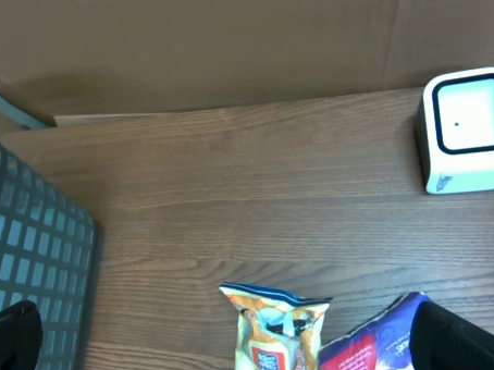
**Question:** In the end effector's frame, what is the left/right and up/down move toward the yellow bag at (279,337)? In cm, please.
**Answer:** 6.1 centimeters to the right / 21.7 centimeters down.

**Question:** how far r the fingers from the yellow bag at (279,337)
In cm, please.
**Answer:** 29.5 centimeters.

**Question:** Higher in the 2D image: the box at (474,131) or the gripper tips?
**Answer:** The box at (474,131).

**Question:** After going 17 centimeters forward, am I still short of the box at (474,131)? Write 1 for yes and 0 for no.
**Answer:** 1

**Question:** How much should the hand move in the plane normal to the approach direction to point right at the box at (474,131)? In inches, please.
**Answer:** 11.0 inches to the right / 1.3 inches down.

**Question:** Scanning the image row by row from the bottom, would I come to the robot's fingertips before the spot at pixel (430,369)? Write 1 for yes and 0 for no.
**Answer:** 0.

